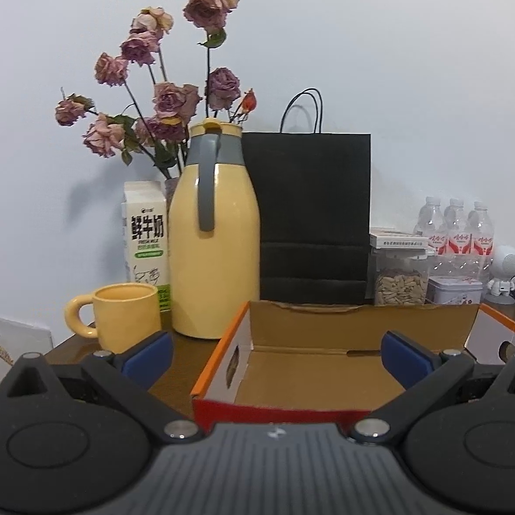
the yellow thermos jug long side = 31 centimeters
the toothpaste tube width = toothpaste tube not visible
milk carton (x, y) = (146, 232)
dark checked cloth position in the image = no dark checked cloth in this image
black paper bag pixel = (315, 223)
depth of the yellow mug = 37 centimeters
